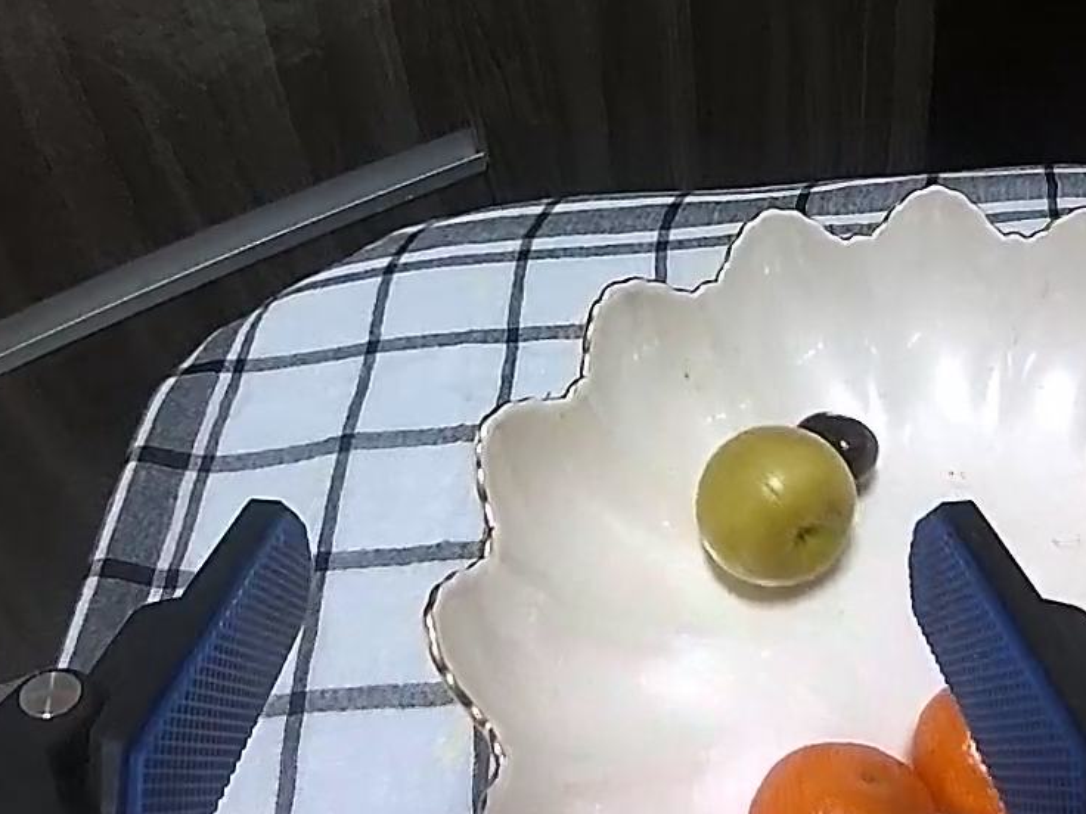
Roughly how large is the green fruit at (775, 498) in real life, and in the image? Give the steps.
Physical size ≈ 4.7 cm
Edges: (757, 584), (791, 427)
Size in pixels = √((791 - 757)² + (584 - 427)²) = 161 px
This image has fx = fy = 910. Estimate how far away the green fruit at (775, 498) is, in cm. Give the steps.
Distance from the camera = focal length · physical size / size in pixels = 910 · 4.7 / 161 = 26.6 cm
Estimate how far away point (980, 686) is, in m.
0.09
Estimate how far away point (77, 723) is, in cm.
6.6
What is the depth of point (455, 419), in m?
0.34
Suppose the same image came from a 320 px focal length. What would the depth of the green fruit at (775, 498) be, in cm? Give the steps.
Distance from the camera = focal length · physical size / size in pixels = 320 · 4.7 / 161 = 9.3 cm
